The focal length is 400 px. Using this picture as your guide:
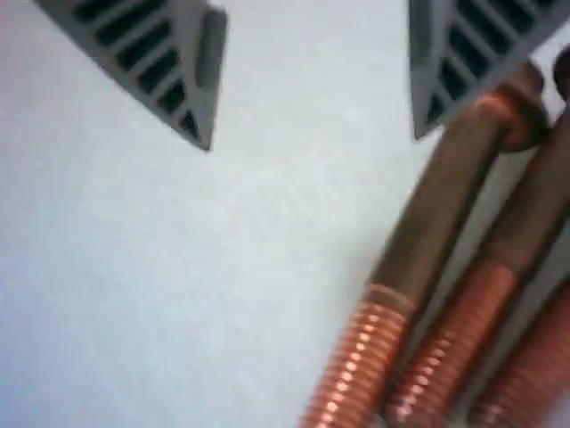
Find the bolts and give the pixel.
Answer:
(427, 240)

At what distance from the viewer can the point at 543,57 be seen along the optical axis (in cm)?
13.1
